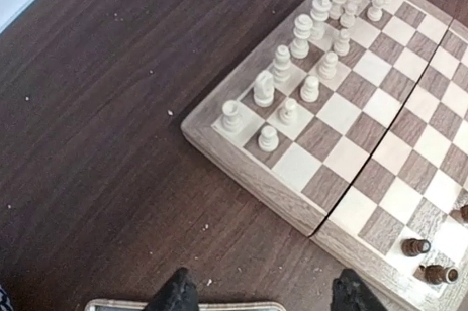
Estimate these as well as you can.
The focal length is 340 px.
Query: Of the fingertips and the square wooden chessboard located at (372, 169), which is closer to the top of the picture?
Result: the square wooden chessboard located at (372, 169)
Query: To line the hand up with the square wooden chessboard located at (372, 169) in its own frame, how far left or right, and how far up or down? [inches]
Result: 3.5 to the right, 2.8 down
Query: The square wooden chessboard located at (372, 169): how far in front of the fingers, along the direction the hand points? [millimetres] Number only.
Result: 164
